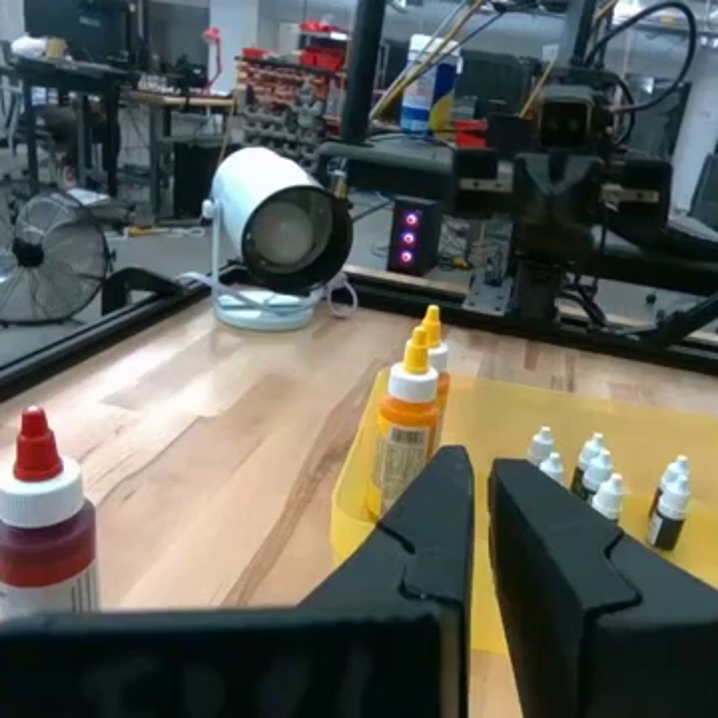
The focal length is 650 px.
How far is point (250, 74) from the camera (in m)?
3.515
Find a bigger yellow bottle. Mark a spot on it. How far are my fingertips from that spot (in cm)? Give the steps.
Where the fingertips would meet: at (488, 478), depth ≈ 11.0 cm
Bigger yellow bottle: at (407, 407), depth ≈ 36.1 cm
Forward = object depth - fingertip depth = 36.1 - 11.0 = 25.1 cm
Right of the fingertips ≈ -2.2 cm
Down from the fingertips ≈ 0.5 cm
Distance = sqrt(forward^2 + right^2 + down^2) = sqrt(25.1^2 + (-2.2)^2 + 0.5^2) = 25.2 cm
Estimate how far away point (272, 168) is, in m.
0.662
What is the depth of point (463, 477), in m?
0.090
